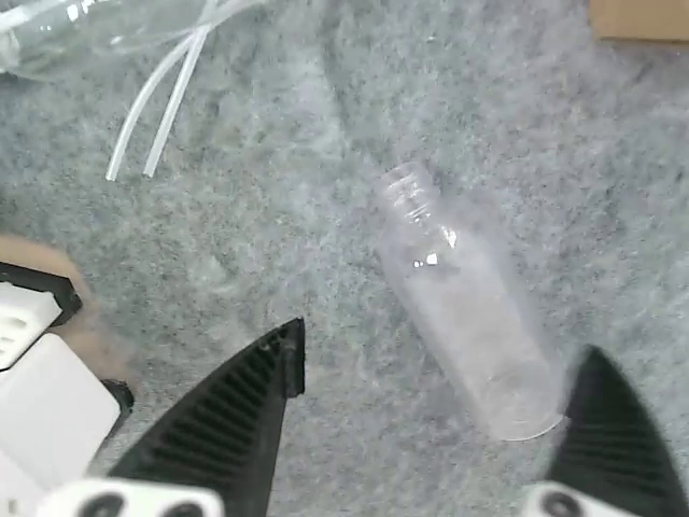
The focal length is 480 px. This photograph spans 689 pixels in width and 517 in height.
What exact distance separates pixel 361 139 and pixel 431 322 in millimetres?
84

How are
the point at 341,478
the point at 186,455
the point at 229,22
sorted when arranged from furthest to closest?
1. the point at 341,478
2. the point at 229,22
3. the point at 186,455

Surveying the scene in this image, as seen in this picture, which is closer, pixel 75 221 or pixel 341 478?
pixel 75 221

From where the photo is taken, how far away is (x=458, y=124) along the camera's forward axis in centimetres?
17.9

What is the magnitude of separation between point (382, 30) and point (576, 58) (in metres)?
0.07

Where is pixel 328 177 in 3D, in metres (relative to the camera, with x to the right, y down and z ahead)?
(-0.010, -0.031, 0.184)

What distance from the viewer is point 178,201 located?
0.605 ft

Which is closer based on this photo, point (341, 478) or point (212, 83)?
point (212, 83)

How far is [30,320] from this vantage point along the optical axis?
0.19 m

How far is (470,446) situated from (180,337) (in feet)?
0.47

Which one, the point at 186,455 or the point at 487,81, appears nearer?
the point at 186,455

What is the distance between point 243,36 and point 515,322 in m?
0.15

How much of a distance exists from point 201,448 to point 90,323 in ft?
0.46

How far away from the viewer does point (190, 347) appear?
8.22 inches

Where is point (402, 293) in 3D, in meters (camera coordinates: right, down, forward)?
(0.020, 0.014, 0.205)

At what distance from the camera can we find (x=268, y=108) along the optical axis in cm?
17.3

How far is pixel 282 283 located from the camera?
7.88 inches

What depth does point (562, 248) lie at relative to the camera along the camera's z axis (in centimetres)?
19.8

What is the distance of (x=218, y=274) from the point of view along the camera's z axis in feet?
0.65

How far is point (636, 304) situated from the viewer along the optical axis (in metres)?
0.21

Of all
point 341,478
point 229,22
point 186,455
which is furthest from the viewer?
point 341,478

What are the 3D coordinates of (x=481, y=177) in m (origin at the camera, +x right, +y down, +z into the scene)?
(0.049, -0.032, 0.187)
